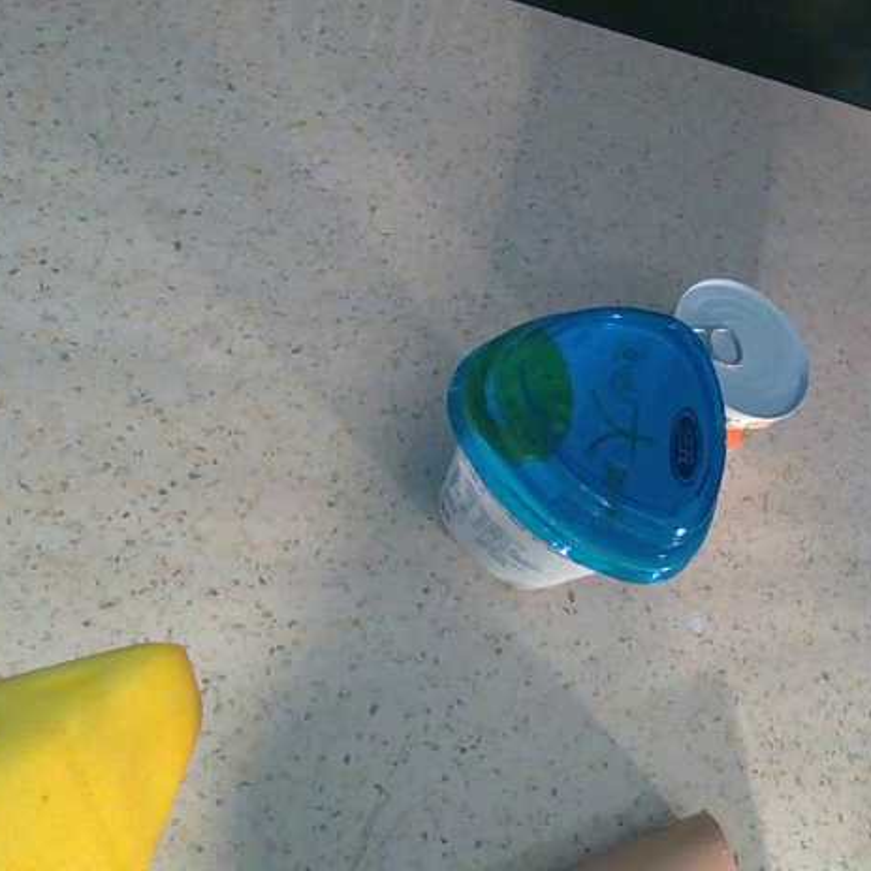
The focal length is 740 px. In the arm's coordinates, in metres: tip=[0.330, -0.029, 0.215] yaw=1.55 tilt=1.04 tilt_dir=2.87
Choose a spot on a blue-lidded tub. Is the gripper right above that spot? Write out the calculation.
Blue-lidded tub: pixel (587, 448)
Going straight down, the gripper lands at: (333, 778)
Error right in the image ≈ 0.051 m
Error up in the image ≈ 0.090 m
Image right, in the arm's axes = (cos(yaw), sin(yaw)) = (cos(1.55), sin(1.55)) = (0.021, 1.000)
Image up, in the arm's axes = (-sin(yaw), cos(yaw)) = (-1.000, 0.021)
Move = error right × image right + error up × image up = 0.051 × (0.021, 1.000) + 0.090 × (-1.000, 0.021) = (-0.089, 0.053) m
New position = tip + move = (0.330, -0.029) + (-0.089, 0.053) = (0.241, 0.024) m
Distance to move = √((-0.089)² + 0.053²) = 0.104 m
Lined up (within 0.02 m)? 0.104 ≥ 0.02, so no
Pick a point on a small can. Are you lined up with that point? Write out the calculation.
Small can: pixel (744, 345)
Going straight down, the gripper lands at: (333, 778)
Error right in the image ≈ 0.152 m
Error up in the image ≈ 0.184 m
Image right, in the arm's axes = (cos(yaw), sin(yaw)) = (cos(1.55), sin(1.55)) = (0.021, 1.000)
Image up, in the arm's axes = (-sin(yaw), cos(yaw)) = (-1.000, 0.021)
Move = error right × image right + error up × image up = 0.152 × (0.021, 1.000) + 0.184 × (-1.000, 0.021) = (-0.181, 0.156) m
New position = tip + move = (0.330, -0.029) + (-0.181, 0.156) = (0.149, 0.127) m
Distance to move = √((-0.181)² + 0.156²) = 0.239 m
Lined up (within 0.02 m)? 0.239 ≥ 0.02, so no
